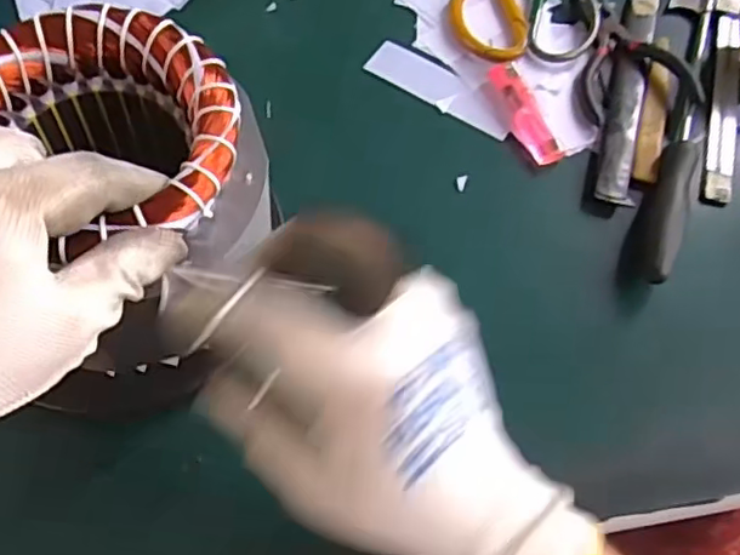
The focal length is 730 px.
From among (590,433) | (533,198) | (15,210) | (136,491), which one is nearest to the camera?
(15,210)

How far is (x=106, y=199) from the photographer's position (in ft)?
0.863

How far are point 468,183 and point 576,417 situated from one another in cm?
16.1

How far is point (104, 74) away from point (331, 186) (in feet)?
0.574

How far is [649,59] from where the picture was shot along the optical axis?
537 millimetres

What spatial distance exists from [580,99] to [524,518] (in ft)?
1.097

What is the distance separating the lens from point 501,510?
265 millimetres

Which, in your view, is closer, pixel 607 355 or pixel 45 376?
pixel 45 376

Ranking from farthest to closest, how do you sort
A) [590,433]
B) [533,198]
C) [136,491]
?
[533,198]
[590,433]
[136,491]

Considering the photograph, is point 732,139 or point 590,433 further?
point 732,139

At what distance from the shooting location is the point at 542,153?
1.615 feet

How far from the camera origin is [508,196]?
47.5cm

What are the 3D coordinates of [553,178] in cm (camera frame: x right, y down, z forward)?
(11.7, -6.3, 48.6)

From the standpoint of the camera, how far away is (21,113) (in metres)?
0.334

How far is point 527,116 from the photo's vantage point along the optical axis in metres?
0.503

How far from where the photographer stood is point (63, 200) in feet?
0.810

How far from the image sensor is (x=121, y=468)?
37.6cm

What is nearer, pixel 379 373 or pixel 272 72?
pixel 379 373

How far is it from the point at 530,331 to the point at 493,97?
17.0 cm

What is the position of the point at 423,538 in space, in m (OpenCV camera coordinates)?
(0.019, 0.093, 0.259)

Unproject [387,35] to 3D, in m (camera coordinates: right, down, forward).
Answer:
(0.012, -0.173, 0.538)

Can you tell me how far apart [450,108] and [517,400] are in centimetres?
20.5

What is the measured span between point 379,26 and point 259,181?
25.6 cm
